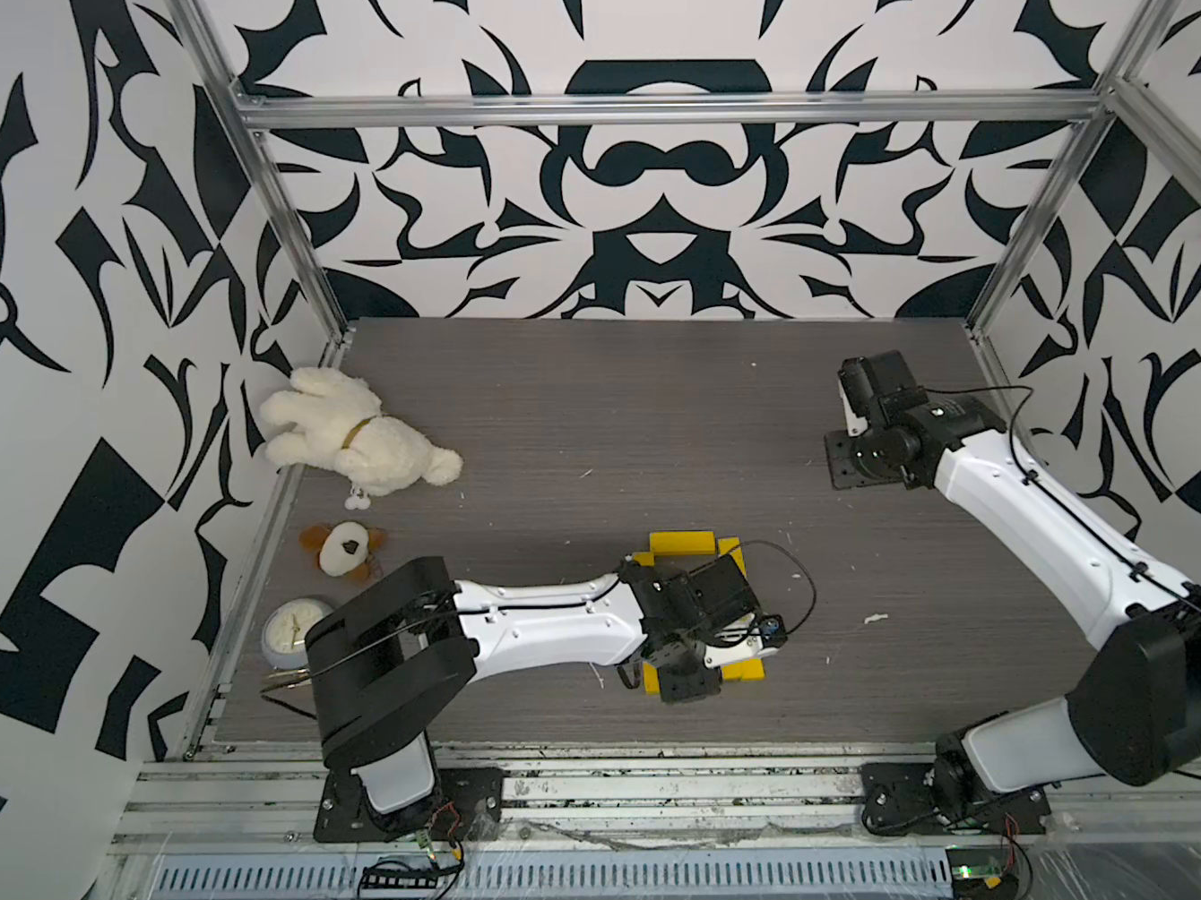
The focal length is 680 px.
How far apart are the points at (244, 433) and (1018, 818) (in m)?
1.11
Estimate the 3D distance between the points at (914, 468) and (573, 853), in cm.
54.5
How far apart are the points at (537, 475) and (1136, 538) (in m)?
0.83
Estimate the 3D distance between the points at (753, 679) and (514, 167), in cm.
79.4
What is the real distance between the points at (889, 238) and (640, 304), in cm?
44.2
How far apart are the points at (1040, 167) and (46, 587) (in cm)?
135.8
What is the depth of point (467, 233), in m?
1.13
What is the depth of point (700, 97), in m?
0.94
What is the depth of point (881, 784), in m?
0.76
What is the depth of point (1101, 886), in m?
0.71
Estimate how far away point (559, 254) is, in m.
1.17
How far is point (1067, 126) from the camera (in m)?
0.98
